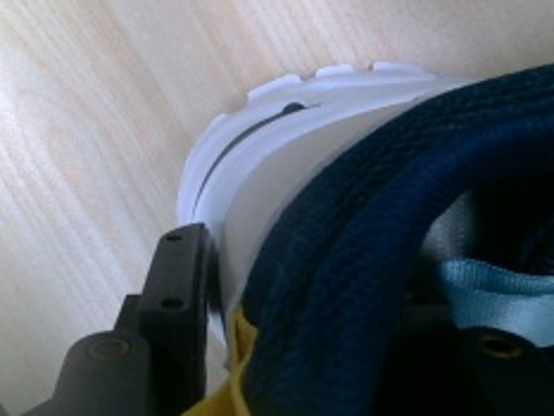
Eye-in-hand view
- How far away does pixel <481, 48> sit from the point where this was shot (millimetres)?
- 139 millimetres
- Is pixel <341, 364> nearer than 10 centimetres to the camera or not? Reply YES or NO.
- YES
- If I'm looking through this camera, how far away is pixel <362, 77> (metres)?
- 0.140 metres
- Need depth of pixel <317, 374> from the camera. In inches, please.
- 2.6 inches
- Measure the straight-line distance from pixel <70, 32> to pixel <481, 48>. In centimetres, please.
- 11.0 centimetres
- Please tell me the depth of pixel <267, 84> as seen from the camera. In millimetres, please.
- 142 millimetres
